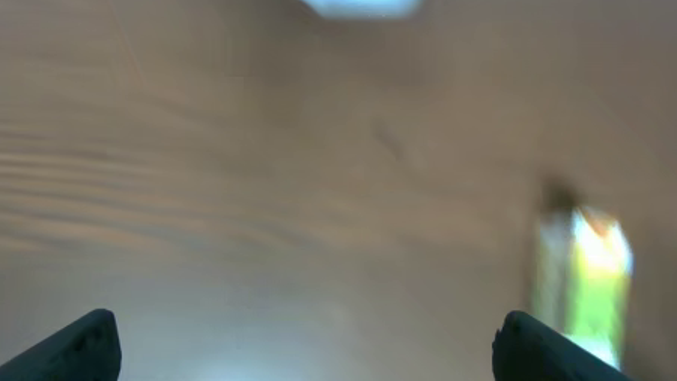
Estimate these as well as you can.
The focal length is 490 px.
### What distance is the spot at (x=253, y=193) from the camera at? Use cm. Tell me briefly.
Looks like 37.7 cm.

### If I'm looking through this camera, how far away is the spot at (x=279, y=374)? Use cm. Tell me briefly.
36.9 cm.

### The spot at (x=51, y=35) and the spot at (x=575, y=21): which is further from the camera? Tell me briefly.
My answer is the spot at (x=575, y=21).

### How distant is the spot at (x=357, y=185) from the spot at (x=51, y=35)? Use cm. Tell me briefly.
That's roughly 26.7 cm.

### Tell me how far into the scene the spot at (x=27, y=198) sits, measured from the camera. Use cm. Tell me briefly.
34.5 cm.

